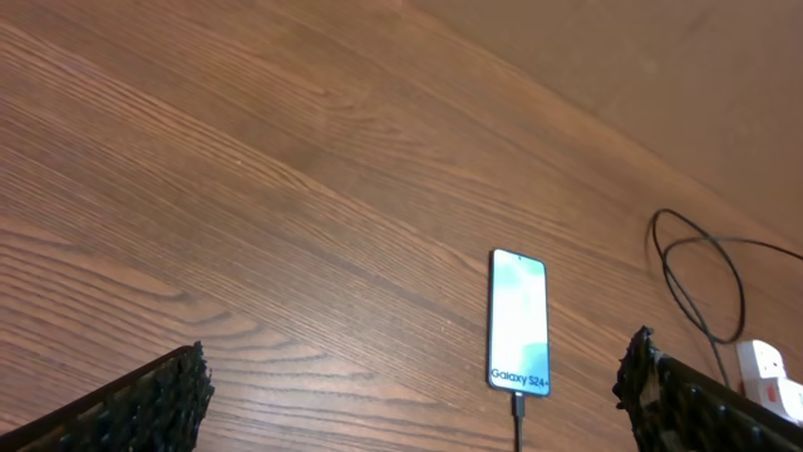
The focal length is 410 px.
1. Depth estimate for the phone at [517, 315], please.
18.0 inches.
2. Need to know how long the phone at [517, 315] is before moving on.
6.0 inches.
